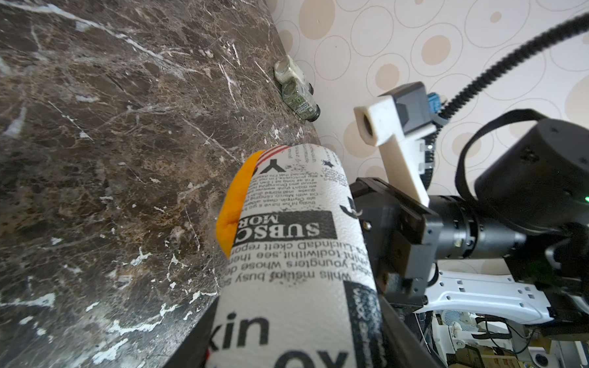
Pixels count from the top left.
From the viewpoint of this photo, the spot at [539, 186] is 149 mm away.
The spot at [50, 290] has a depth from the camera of 142 mm.
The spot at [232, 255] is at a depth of 91 mm.
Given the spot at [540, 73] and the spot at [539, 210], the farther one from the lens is the spot at [540, 73].
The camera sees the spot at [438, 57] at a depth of 507 mm.
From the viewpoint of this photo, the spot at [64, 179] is 163 mm away.
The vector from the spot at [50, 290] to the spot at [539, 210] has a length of 334 mm.
